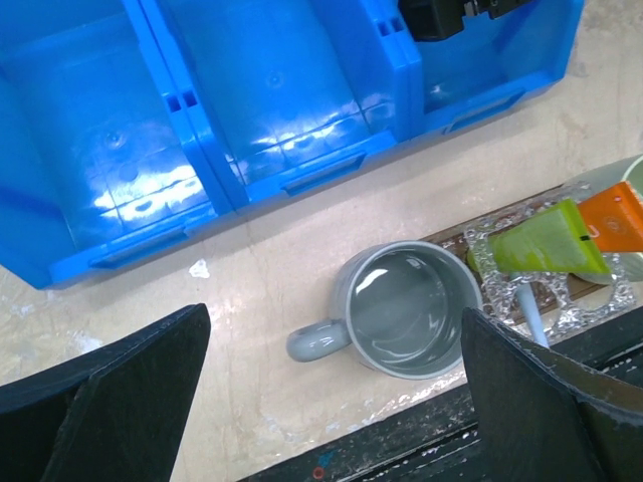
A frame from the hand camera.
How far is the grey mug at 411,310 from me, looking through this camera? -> 358 mm
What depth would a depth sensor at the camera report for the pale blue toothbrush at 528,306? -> 291 mm
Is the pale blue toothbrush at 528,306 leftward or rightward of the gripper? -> Right
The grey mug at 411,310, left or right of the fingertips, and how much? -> Right: 53 mm
